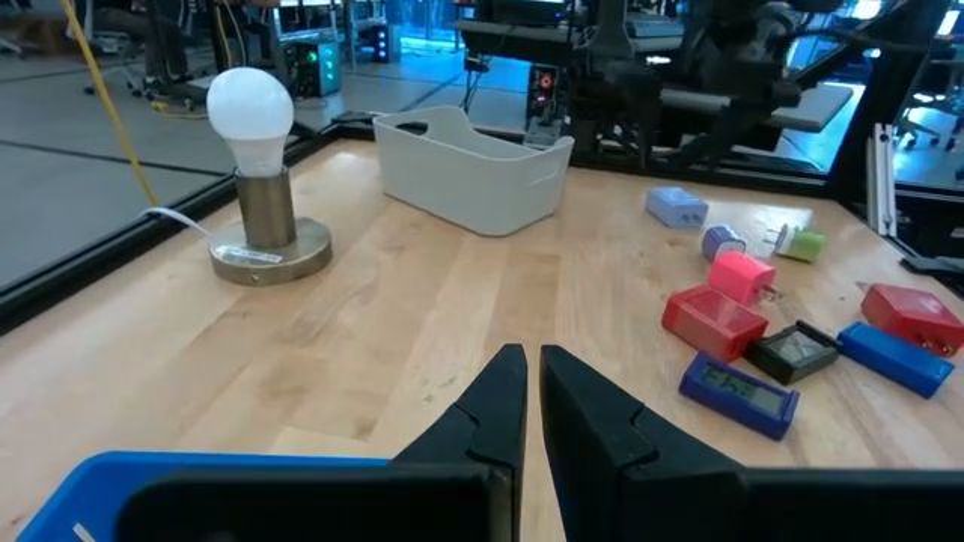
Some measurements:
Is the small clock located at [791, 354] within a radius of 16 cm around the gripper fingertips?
No.
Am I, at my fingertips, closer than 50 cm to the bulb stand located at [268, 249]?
Yes.
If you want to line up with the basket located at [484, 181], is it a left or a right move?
Left.
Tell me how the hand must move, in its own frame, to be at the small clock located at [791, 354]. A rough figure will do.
Right by 21 cm, then down by 11 cm, then forward by 21 cm.
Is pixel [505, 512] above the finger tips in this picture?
No.
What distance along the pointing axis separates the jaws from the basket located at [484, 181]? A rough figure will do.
37 cm.
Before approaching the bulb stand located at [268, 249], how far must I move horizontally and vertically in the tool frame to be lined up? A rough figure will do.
Left by 19 cm, then down by 6 cm.
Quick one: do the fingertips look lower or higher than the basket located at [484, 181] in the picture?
Lower.
